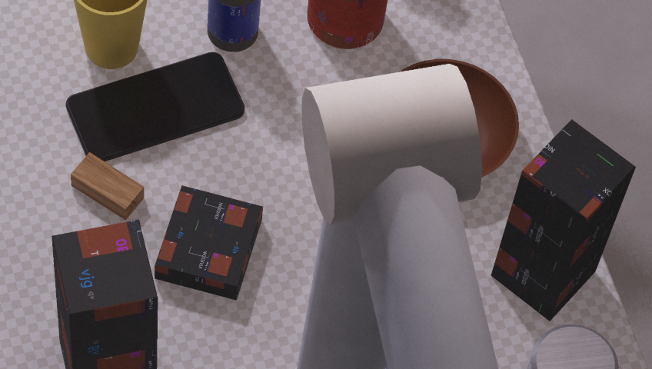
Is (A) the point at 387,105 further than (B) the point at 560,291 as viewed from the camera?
No

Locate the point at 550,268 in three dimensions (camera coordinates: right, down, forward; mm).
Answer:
(194, 73, 1945)

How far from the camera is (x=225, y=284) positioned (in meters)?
1.98

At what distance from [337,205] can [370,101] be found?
0.208 feet

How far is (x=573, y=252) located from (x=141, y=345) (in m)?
0.37

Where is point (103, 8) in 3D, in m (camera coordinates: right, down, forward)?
(-0.208, -0.164, 2.108)

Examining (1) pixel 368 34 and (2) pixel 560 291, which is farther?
(1) pixel 368 34

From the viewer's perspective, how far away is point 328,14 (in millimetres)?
2093

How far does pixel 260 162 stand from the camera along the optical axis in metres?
2.07

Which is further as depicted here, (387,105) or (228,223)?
(228,223)

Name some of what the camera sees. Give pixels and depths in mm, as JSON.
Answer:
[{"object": "phone", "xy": [155, 107], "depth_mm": 2084}]

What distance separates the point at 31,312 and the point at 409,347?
76.4 cm

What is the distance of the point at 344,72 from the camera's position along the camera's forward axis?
2127 millimetres

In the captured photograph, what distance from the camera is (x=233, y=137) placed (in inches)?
82.03

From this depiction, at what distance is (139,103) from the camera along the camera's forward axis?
6.840ft

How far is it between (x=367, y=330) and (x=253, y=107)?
0.62 meters

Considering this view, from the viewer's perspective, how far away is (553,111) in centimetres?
305.2

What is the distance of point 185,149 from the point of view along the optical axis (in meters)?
2.07
